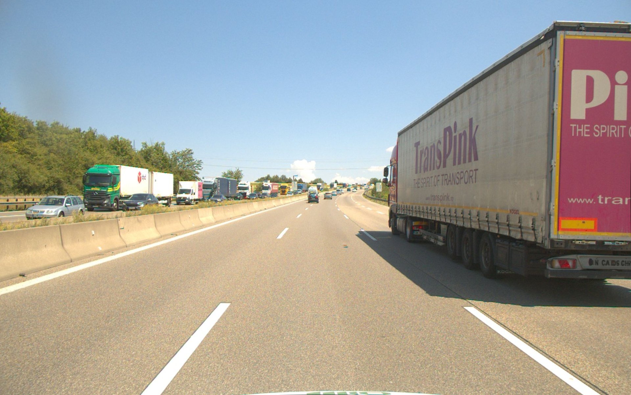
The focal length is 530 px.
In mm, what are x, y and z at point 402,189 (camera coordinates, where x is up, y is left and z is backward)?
(193, -3149, -20506)

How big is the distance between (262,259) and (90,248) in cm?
420

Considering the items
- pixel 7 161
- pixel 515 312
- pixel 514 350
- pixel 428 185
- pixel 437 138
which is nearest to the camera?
pixel 514 350

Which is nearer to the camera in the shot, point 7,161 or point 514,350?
point 514,350

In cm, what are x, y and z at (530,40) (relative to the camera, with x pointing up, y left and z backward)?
(238, -342, -865)

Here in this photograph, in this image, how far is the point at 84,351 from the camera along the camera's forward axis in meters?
5.16

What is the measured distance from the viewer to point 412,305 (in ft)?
25.1

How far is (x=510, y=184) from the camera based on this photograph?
31.1 ft

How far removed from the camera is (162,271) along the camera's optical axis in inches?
420

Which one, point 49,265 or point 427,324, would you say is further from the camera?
point 49,265

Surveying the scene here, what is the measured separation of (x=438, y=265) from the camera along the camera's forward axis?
1218 centimetres

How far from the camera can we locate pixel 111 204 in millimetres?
46676

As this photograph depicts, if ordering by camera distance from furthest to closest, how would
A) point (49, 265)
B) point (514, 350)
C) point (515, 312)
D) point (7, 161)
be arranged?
point (7, 161) → point (49, 265) → point (515, 312) → point (514, 350)

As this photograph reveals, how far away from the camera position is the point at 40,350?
5.23m

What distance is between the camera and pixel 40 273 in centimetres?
1027

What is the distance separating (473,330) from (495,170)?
15.3 feet

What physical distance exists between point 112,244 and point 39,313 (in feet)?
25.6

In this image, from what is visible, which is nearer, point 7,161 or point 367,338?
point 367,338

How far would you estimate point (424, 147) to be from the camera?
650 inches

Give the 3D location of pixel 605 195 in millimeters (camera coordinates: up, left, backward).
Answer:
(-14, -3435, -6393)

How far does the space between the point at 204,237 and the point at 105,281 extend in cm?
971

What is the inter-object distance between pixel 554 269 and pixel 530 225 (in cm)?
112

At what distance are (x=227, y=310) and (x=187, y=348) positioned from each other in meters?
1.78
